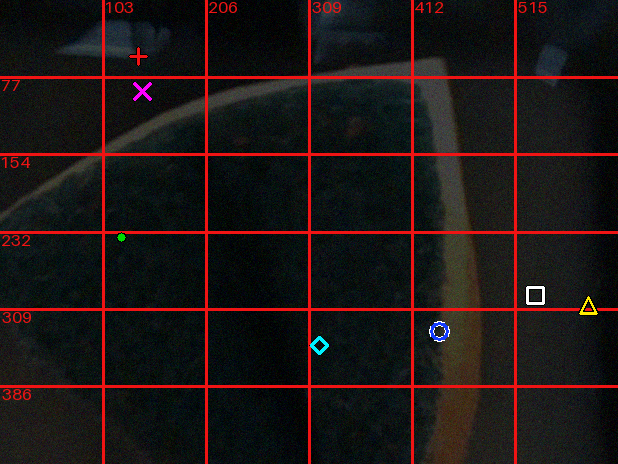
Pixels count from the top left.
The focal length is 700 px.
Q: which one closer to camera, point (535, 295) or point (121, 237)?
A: That would be point (121, 237).
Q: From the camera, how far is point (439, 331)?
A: Somewhere near 6.8 cm.
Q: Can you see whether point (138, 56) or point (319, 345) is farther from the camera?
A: I think point (138, 56).
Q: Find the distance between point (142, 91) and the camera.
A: 16.7 cm or so.
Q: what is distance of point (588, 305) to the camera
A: The camera is 17.6 cm from point (588, 305).
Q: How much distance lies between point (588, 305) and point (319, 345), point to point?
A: Around 12.8 cm.
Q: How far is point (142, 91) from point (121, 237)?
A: I get 10.6 cm.
